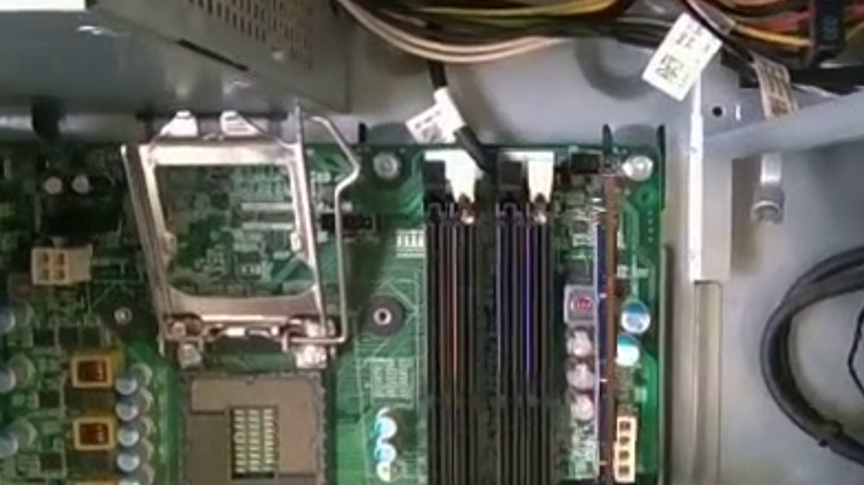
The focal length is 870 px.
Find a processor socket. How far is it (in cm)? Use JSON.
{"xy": [263, 439], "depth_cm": 25.3}
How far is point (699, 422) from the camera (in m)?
0.271
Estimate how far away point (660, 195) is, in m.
0.254
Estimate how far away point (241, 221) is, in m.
0.250
